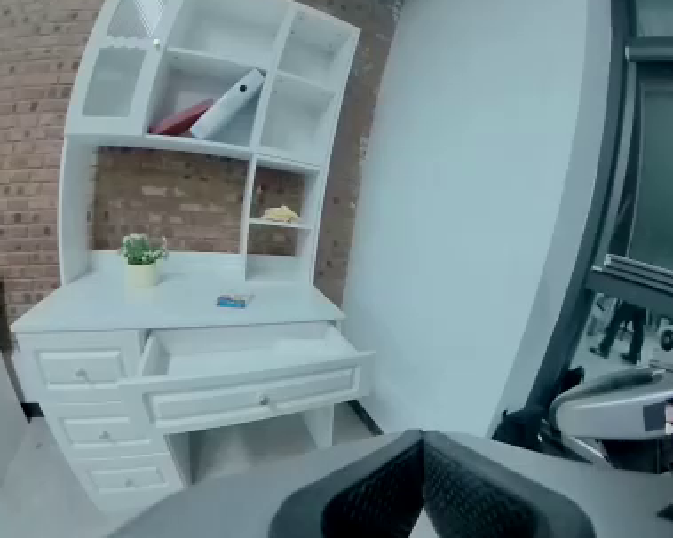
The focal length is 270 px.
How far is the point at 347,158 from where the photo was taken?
4.925 ft

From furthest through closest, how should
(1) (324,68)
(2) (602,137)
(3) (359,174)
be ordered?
1. (3) (359,174)
2. (1) (324,68)
3. (2) (602,137)

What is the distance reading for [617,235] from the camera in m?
0.557

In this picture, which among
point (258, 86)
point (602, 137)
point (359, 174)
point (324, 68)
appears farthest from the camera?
point (359, 174)

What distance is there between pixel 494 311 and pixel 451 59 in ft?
3.443

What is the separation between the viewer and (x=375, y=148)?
1.436m

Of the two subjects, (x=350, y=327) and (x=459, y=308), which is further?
(x=350, y=327)

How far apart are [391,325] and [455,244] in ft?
1.696

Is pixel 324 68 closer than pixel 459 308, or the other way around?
pixel 459 308

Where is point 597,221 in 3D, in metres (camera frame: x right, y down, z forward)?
(0.779, -0.178, 0.571)

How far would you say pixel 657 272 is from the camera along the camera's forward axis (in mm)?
406

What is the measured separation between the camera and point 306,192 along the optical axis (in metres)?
1.335

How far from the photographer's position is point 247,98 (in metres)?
0.995

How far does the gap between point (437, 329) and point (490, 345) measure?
24.8cm

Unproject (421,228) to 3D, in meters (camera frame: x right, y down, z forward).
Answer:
(0.336, -0.171, 1.044)

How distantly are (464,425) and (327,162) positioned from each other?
117.4 cm

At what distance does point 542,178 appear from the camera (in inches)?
22.29

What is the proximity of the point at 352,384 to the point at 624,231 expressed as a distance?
1.024m

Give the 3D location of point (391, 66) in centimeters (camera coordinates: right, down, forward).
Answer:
(24.2, -117.3, 136.2)

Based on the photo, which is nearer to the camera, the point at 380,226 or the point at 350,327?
the point at 380,226

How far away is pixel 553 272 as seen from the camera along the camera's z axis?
0.580m

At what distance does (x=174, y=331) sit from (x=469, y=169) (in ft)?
3.496

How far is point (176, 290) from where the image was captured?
95.9cm
